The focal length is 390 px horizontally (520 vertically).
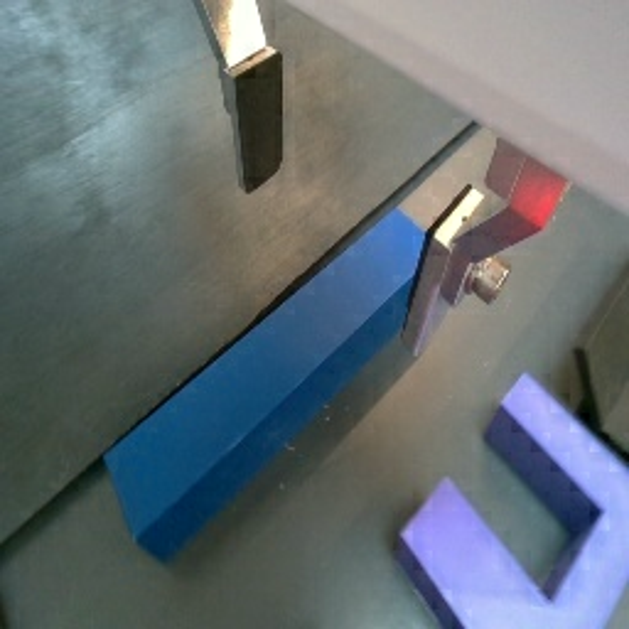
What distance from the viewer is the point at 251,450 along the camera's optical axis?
0.642 feet

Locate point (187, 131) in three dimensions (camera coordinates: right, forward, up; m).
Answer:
(-0.073, 0.233, 0.085)

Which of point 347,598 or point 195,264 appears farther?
point 195,264

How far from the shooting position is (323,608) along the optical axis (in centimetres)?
18.1

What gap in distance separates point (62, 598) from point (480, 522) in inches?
7.89

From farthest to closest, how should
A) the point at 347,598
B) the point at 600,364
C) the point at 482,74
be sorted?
the point at 600,364 > the point at 347,598 > the point at 482,74

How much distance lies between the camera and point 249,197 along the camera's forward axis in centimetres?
25.0

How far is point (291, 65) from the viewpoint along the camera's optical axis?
0.262 m

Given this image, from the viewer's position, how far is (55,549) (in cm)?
19.8

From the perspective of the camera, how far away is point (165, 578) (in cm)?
19.0

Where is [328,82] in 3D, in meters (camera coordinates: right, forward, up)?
(0.015, 0.275, 0.126)

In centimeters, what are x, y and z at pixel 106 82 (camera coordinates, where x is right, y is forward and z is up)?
(-11.3, 21.5, 9.9)

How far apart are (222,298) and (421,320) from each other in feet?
0.479

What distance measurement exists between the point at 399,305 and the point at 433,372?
0.125ft

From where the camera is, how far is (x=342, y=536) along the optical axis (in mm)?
195

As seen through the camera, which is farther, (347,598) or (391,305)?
(391,305)

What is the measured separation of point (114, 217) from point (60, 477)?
0.110 meters

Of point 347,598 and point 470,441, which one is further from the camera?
point 470,441

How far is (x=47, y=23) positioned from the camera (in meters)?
0.203

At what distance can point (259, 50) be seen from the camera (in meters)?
0.128

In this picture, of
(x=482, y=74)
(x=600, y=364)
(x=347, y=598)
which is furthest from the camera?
(x=600, y=364)

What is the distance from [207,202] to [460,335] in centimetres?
17.3

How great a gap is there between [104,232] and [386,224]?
0.549ft
